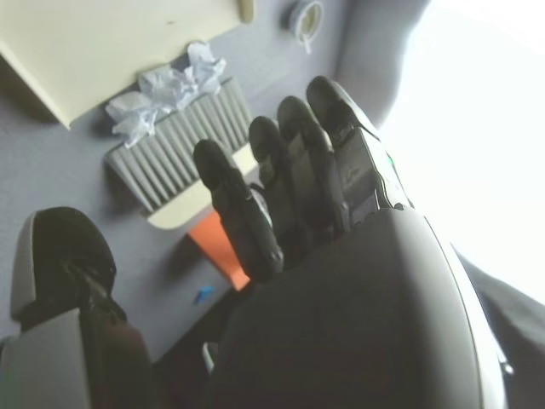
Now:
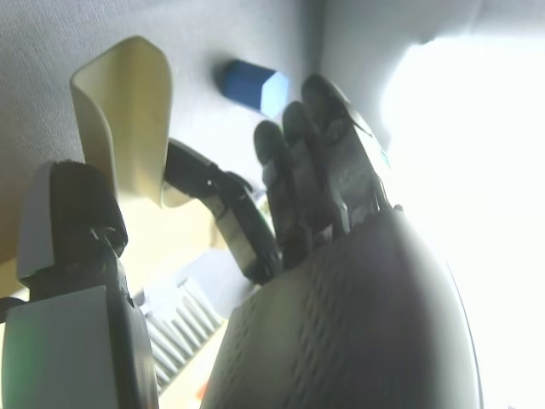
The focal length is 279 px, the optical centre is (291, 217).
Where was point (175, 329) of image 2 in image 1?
[219, 120]
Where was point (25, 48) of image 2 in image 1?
out of view
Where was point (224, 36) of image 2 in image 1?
out of view
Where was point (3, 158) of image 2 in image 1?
out of view
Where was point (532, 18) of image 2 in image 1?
out of view
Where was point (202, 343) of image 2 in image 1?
[238, 144]
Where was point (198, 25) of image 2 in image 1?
out of view
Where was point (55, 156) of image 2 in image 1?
out of view
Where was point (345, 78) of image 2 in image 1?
out of view
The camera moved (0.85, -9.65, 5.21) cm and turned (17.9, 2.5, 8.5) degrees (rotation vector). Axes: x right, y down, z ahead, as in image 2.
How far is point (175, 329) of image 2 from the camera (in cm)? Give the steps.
Match in image 1: (219, 120)
Lens distortion: small
Without the rotation = (219, 120) rotated by (-17.9, -2.5, -8.5) degrees = (203, 222)
Disparity in y = 222 − 329 = -107 px
Pixels from centre = 222 − 217 = 5 px
Depth = (focal length × move down − pixels from centre × move ahead) ÷ disparity = (279 × (-9.65) − 5 × 5.21) ÷ (-107) = (-2692.35 − 26.05) ÷ (-107) = -2718.4 ÷ (-107) = 25.4 cm
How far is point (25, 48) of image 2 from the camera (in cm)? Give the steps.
Match in image 1: out of view, so can't triangulate
Depth by eye ≈ 10.7 cm
